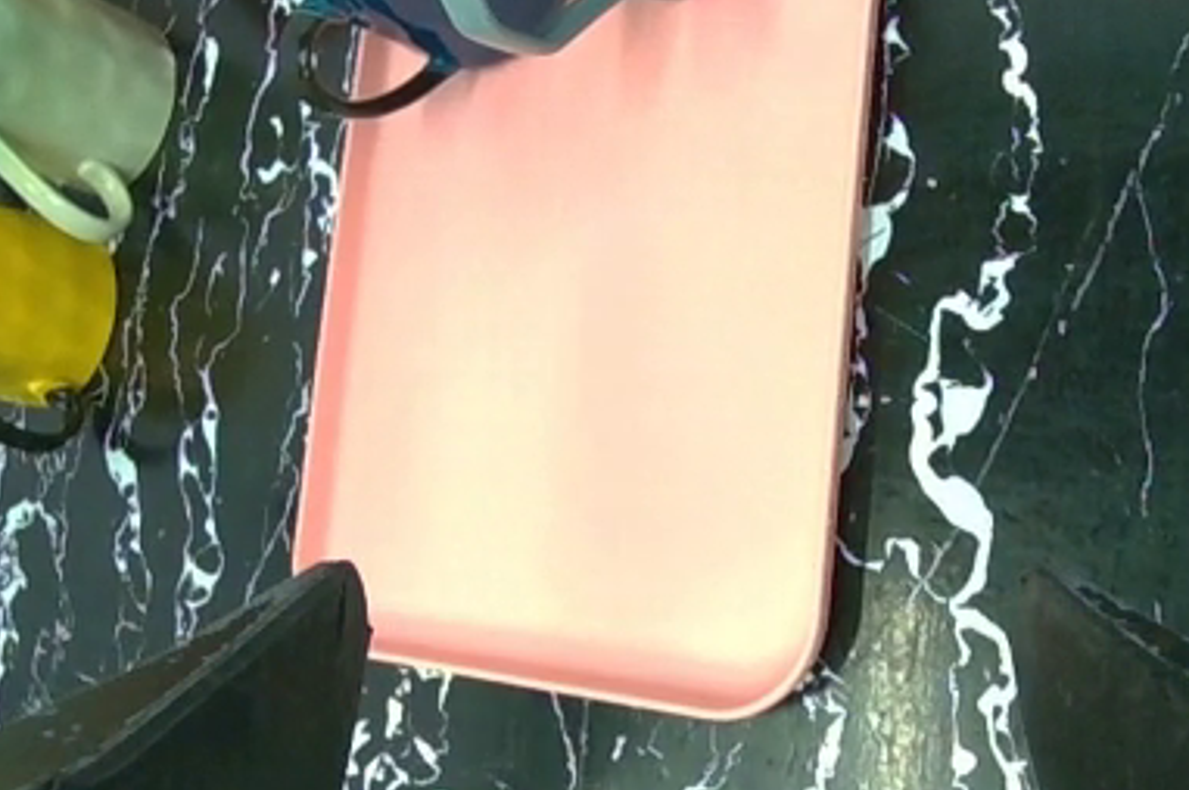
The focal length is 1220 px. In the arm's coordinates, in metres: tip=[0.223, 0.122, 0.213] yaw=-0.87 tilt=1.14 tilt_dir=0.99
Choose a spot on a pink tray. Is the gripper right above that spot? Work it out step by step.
Pink tray: pixel (574, 433)
Going straight down, the gripper lands at: (1106, 628)
Gap right in the picture: about -0.170 m
Gap up in the picture: about 0.069 m
Picture right, in the arm's axes = (cos(yaw), sin(yaw)) = (cos(-0.87), sin(-0.87)) = (0.645, -0.764)
Picture up, in the arm's axes = (-sin(yaw), cos(yaw)) = (0.764, 0.645)
Move = gap right * picture right + gap up * picture up = -0.170 * (0.645, -0.764) + 0.069 * (0.764, 0.645) = (-0.057, 0.174) m
Goal = tip + move = (0.223, 0.122) + (-0.057, 0.174) = (0.166, 0.296) m
Distance to move = sqrt((-0.057)^2 + 0.174^2) = 0.183 m
Lined up (within 0.02 m)? 0.183 >= 0.02, so no
